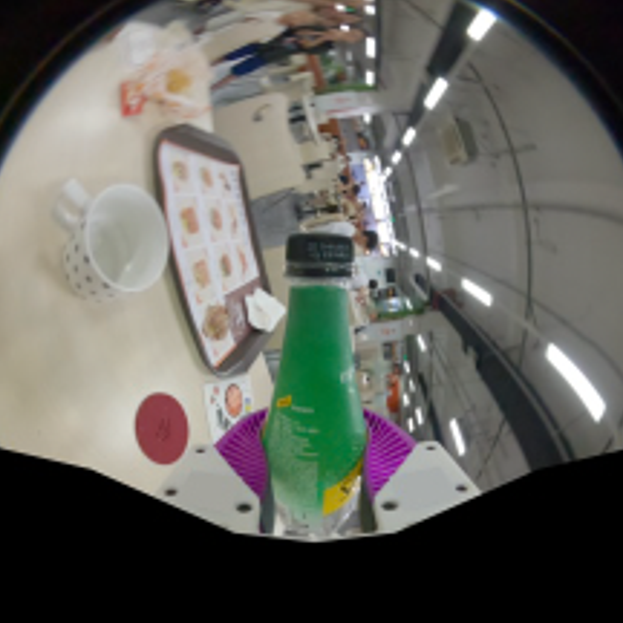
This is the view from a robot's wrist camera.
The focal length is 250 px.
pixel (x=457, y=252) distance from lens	4890 millimetres
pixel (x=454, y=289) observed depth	5533 millimetres
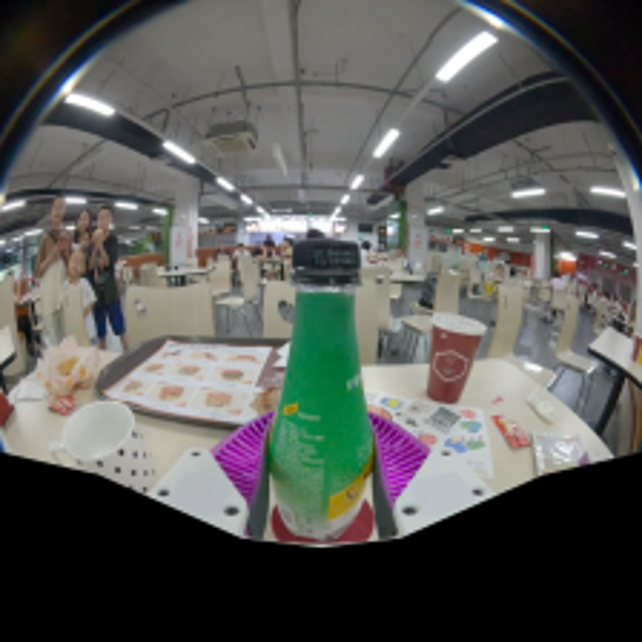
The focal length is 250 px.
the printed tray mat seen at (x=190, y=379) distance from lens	378 millimetres
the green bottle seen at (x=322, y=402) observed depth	88 millimetres
